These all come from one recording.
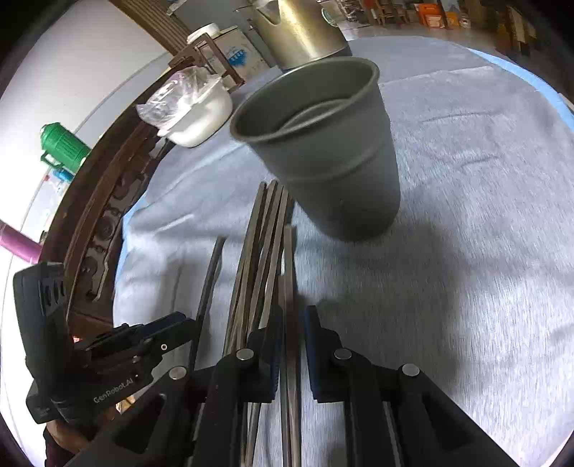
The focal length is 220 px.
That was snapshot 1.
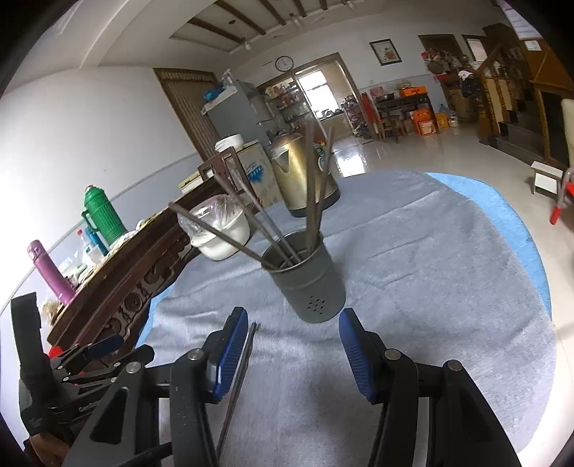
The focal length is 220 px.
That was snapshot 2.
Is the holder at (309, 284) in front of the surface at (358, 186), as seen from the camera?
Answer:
yes
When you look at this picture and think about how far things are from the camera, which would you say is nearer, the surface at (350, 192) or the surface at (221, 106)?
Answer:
the surface at (350, 192)
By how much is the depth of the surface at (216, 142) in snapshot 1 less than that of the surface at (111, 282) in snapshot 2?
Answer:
0.111 m
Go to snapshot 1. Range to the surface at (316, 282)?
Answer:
0.153 m
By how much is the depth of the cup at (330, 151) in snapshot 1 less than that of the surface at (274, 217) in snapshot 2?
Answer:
0.601 m
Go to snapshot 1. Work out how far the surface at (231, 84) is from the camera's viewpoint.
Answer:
1.138 m
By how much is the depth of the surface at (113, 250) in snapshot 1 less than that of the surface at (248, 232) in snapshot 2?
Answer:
0.216 m
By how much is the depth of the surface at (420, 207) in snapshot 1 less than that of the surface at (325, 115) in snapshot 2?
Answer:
3.894 m
